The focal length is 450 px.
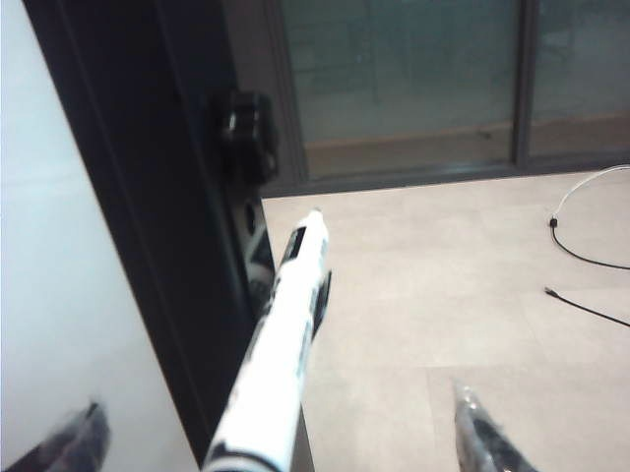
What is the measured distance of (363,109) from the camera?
7.163ft

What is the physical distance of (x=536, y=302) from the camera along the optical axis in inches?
55.48

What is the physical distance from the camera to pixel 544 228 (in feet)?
5.93

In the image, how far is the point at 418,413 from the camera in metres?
1.09

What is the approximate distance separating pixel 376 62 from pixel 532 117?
2.594 ft

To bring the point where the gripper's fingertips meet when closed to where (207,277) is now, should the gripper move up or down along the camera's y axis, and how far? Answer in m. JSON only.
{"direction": "up", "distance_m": 0.027}

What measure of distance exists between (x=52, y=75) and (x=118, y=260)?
5.0 centimetres

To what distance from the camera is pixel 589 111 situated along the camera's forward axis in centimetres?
212.5

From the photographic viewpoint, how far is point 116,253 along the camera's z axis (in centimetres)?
12.4

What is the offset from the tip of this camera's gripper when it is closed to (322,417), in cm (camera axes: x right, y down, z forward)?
(1.3, 42.0, 102.6)

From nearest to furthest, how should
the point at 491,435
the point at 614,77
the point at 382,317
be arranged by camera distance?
the point at 491,435, the point at 382,317, the point at 614,77

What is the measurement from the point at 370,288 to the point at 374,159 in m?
0.93

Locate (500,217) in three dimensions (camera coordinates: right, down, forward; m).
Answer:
(0.771, -0.072, 1.925)

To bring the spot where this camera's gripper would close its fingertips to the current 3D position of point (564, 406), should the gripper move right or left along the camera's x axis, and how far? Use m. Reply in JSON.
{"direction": "right", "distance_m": 0.585}

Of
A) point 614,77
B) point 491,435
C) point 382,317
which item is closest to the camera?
point 491,435

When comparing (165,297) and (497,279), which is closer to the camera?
(165,297)

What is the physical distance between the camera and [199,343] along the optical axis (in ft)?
0.39

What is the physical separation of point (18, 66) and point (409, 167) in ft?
7.52

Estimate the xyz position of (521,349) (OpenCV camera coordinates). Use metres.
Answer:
(0.553, 0.317, 1.241)

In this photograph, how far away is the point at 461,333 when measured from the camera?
52.22 inches

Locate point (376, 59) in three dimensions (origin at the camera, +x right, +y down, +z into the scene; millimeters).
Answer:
(257, -808, 2068)

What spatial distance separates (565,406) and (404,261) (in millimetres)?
764

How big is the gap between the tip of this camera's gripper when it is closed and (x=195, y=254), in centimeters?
4.0

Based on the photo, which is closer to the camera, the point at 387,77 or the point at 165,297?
the point at 165,297

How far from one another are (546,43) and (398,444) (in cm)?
183.8

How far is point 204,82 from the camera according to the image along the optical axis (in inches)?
3.73

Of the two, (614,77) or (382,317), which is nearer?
(382,317)
